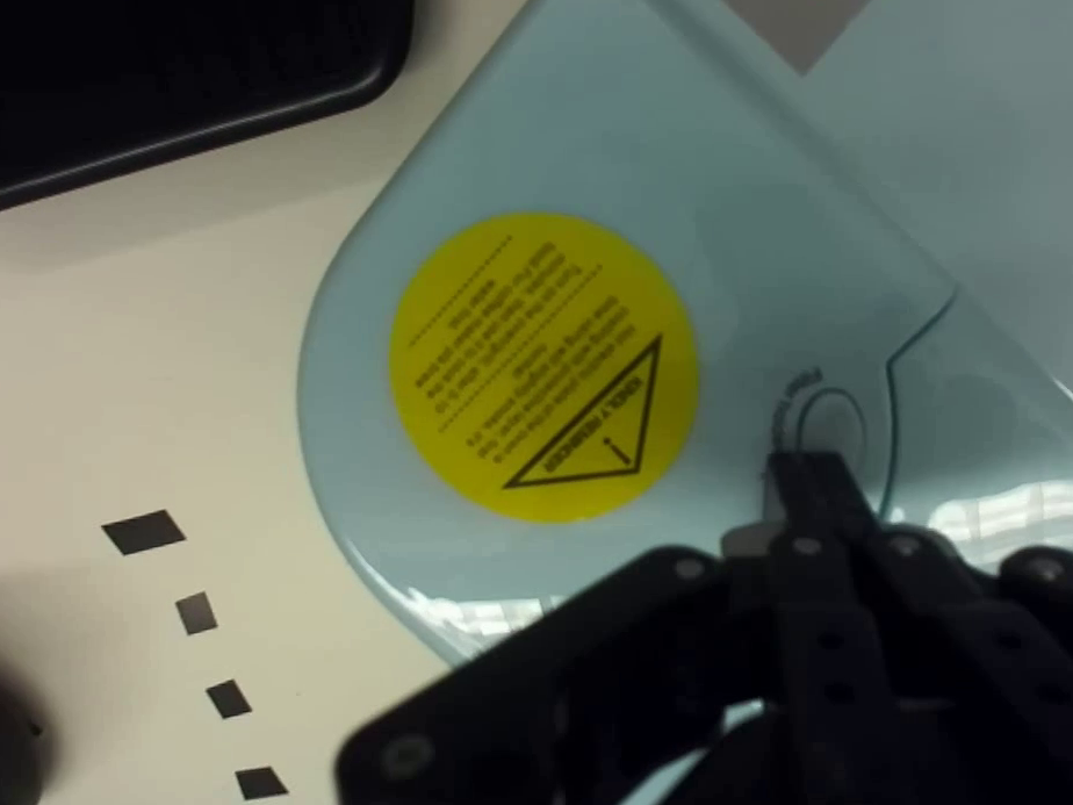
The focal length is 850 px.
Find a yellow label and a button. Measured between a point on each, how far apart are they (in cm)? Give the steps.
Yellow label: at (544, 347), depth ≈ 17.7 cm
Button: at (833, 429), depth ≈ 17.5 cm
Gap across the image ≈ 6.2 cm
Depth gap = 17.7 − 17.5 = 0.2 cm
Distance = √(gap across the image² + depth gap²) = √(6.2² + 0.2²) = 6.2 cm
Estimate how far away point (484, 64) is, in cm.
16.7
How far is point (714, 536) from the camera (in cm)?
18.3
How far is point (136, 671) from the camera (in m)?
0.44
